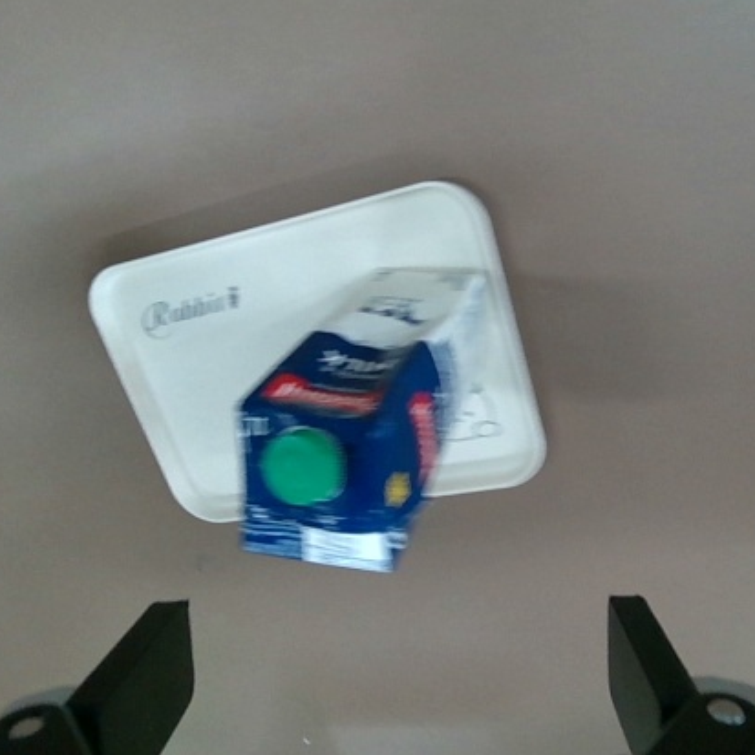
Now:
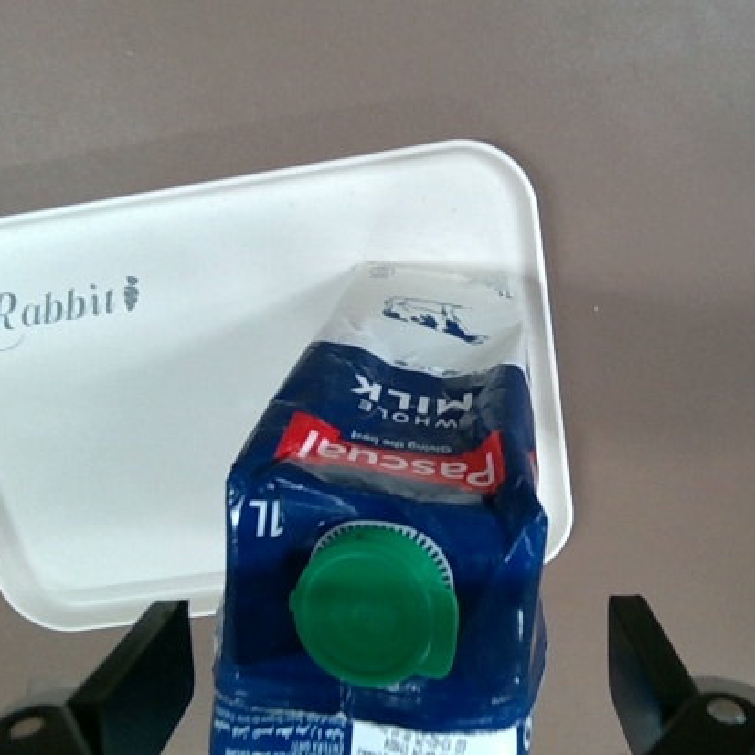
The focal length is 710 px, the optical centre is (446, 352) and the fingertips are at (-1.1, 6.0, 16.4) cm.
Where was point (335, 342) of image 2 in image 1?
[322, 331]
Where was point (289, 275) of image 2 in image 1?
[329, 280]
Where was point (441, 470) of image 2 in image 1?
[351, 402]
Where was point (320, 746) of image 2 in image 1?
[289, 541]
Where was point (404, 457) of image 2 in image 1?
[334, 396]
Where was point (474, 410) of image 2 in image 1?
[387, 369]
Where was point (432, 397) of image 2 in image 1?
[369, 361]
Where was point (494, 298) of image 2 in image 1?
[448, 292]
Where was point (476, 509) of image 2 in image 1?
[359, 420]
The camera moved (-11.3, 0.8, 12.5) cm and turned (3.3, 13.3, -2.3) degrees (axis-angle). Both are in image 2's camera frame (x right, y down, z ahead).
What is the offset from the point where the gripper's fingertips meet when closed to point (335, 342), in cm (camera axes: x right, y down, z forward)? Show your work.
Same point in image 1: (322, 331)
Lens distortion: small
Corrected for the turn = (322, 331) rotated by (-3.3, -13.3, 2.3) degrees = (142, 363)
Disparity in x = 142 - 335 = -193 px
Pixels from centre = 142 - 446 = -304 px
Depth = (focal length × move right - pixels from centre × move ahead) / disparity = (710 × (-11.3) - (-304) × 12.5) / (-193) = (-8023 - (-3800)) / (-193) = -4223 / (-193) = 21.9 cm
Right of the camera = (x - centre x) × depth / focal length = (335 - 446) × 21.9 / 710 = -3.4 cm
Down from the camera = (y - centre y) × depth / focal length = (342 - 352) × 21.9 / 710 = -0.3 cm
From the fingertips = (right, down, depth) - fingertips = (-3.4, -0.3, 21.9) - (-1.1, 6.0, 16.4) = (-2.3, -6.3, 5.5) cm
Between the fingers? no
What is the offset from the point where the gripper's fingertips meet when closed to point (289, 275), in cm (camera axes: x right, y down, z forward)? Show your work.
Same point in image 1: (329, 280)
Lens distortion: small
Corrected for the turn = (329, 280) rotated by (-3.3, -13.3, 2.3) degrees = (153, 309)
Disparity in x = 153 - 289 = -136 px
Pixels from centre = 153 - 446 = -293 px
Depth = (focal length × move right - pixels from centre × move ahead) / disparity = (710 × (-11.3) - (-293) × 12.5) / (-136) = (-8023 - (-3662.5)) / (-136) = -4360.5 / (-136) = 32.1 cm
Right of the camera = (x - centre x) × depth / focal length = (289 - 446) × 32.1 / 710 = -7.1 cm
Down from the camera = (y - centre y) × depth / focal length = (275 - 352) × 32.1 / 710 = -3.5 cm
From the fingertips = (right, down, depth) - fingertips = (-7.1, -3.5, 32.1) - (-1.1, 6.0, 16.4) = (-6.0, -9.5, 15.7) cm
Between the fingers? no
